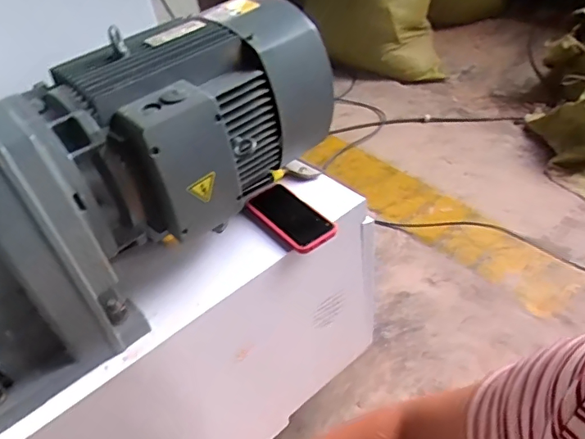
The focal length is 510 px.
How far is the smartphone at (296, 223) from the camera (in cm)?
85.4
